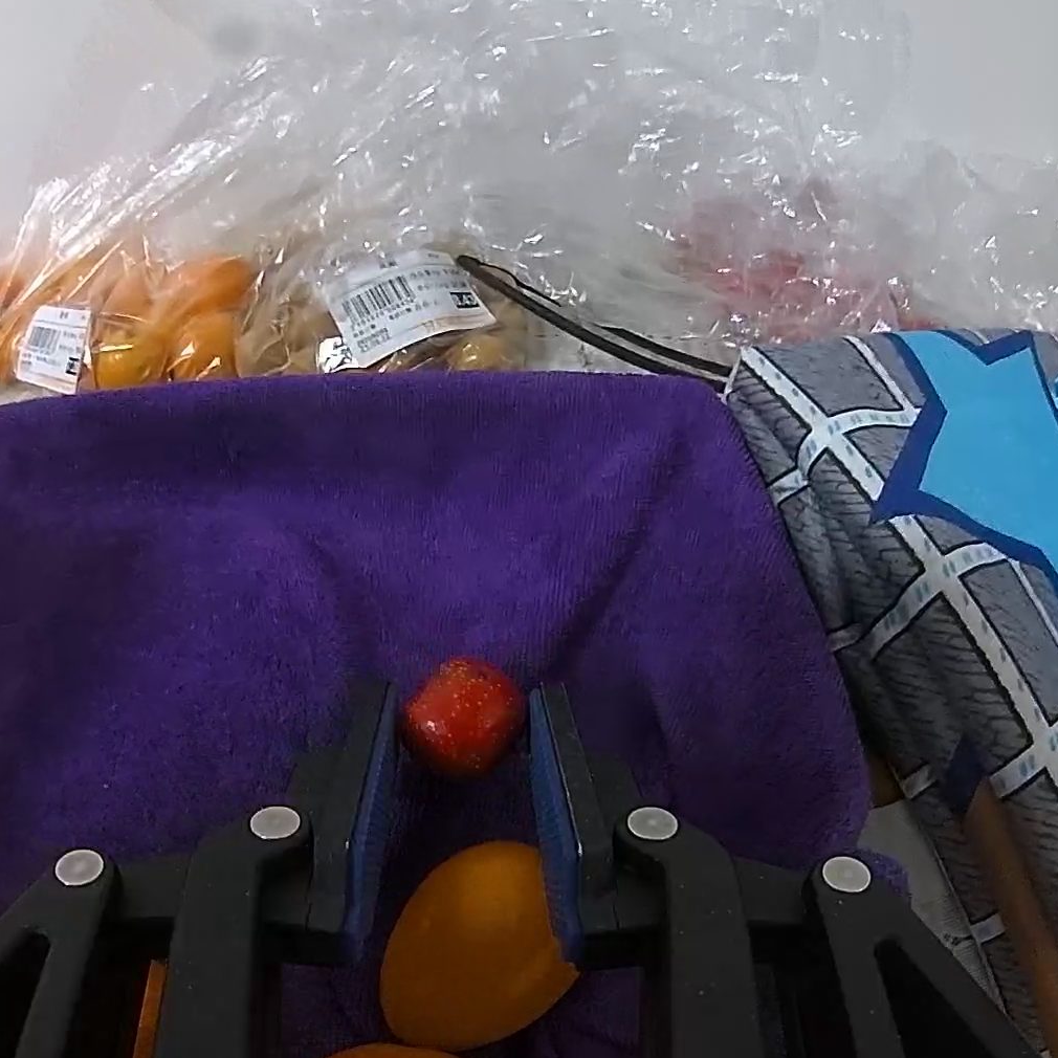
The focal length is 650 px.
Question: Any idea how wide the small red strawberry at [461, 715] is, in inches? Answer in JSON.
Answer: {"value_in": 0.9}

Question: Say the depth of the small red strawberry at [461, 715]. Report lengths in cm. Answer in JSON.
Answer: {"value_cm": 11.3}

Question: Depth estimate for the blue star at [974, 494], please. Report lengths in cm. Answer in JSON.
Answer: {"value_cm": 12.3}

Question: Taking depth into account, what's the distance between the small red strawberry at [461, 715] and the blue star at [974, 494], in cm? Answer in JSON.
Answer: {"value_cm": 13.5}

